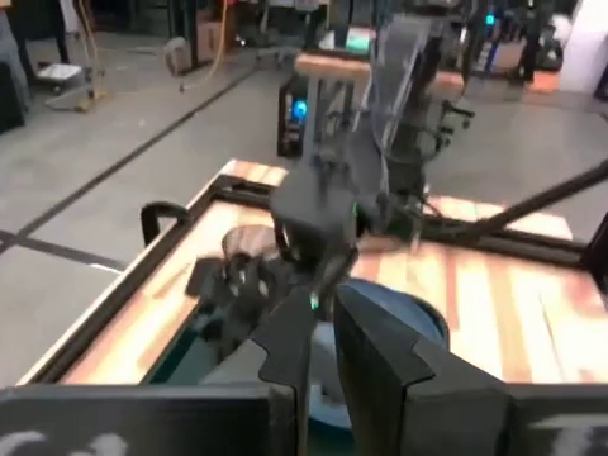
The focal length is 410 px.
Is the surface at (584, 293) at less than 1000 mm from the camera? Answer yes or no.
Yes.
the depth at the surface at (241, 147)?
That's 322 cm.
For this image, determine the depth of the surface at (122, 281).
Roughly 62 cm.
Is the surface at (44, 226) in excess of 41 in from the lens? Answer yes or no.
Yes.
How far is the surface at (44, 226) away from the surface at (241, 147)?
Around 153 cm.
